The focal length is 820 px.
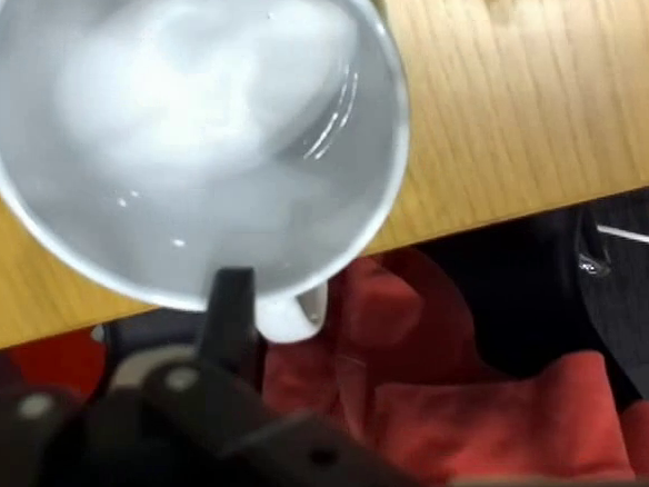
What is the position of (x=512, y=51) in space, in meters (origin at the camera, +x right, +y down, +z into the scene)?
(0.068, -0.070, 0.293)

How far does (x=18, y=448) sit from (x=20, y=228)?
0.255 m

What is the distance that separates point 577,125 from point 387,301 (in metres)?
0.278

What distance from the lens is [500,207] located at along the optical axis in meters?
0.325

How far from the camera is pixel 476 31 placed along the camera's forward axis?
11.42 inches

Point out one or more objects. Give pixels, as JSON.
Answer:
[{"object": "mug", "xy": [190, 106]}]

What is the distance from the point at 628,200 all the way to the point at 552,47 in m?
0.919

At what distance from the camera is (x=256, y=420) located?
0.103m

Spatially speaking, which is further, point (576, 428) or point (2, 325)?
point (576, 428)

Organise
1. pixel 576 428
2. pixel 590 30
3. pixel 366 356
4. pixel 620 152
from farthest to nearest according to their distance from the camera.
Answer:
1. pixel 366 356
2. pixel 576 428
3. pixel 620 152
4. pixel 590 30

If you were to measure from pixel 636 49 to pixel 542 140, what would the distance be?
0.046m

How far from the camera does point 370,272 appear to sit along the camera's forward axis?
57.3 cm

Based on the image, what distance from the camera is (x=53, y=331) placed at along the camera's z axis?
14.36 inches

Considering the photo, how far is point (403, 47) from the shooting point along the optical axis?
29.4 cm

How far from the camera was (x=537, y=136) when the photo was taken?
1.015ft

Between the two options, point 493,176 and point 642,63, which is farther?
point 493,176

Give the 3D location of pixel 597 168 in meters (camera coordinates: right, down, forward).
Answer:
(0.105, -0.029, 0.315)

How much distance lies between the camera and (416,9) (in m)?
0.287
